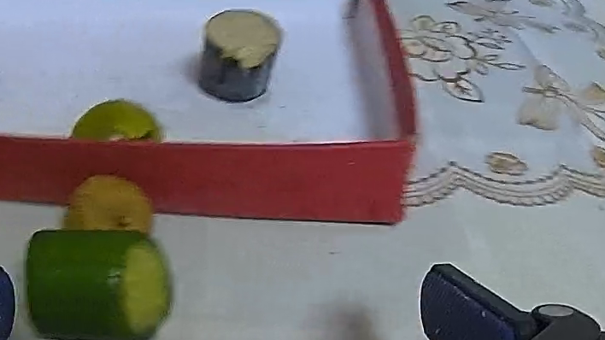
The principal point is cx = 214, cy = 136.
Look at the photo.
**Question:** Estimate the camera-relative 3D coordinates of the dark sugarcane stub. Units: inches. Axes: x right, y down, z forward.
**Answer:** (0.4, -1.1, 10.8)

